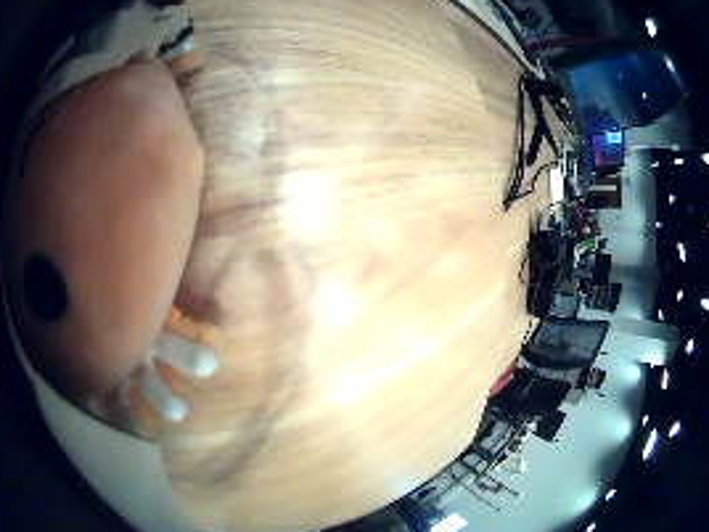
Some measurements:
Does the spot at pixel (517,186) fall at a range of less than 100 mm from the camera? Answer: no
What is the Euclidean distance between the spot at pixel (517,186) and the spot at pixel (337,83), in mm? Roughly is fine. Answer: Roughly 278 mm.
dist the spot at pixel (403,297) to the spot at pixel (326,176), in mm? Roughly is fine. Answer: They're about 68 mm apart.
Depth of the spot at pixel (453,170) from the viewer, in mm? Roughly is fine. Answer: Depth: 103 mm.
